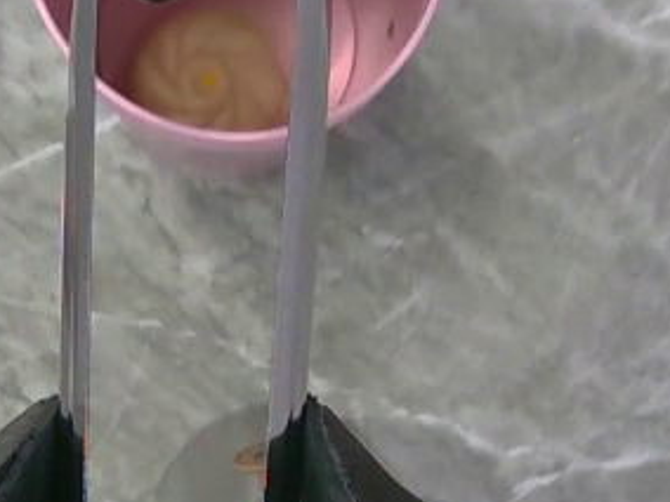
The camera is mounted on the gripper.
### Need to know the nearer one: point x=5, y=467 or point x=569, y=8.
a) point x=5, y=467
b) point x=569, y=8
a) point x=5, y=467

### Please report the distance between the lens and point x=515, y=418.
a) 64.9cm
b) 40.2cm
b) 40.2cm

### depth of point x=31, y=126
a) 37.2cm
b) 16.5cm
c) 55.9cm
d) 24.8cm
a) 37.2cm

### How far back from the lens is point x=218, y=69?
a) 19.2cm
b) 114.2cm
c) 34.8cm
d) 63.0cm
c) 34.8cm

### Give the depth of point x=109, y=408 relative to the camera.
a) 38.0cm
b) 22.3cm
a) 38.0cm

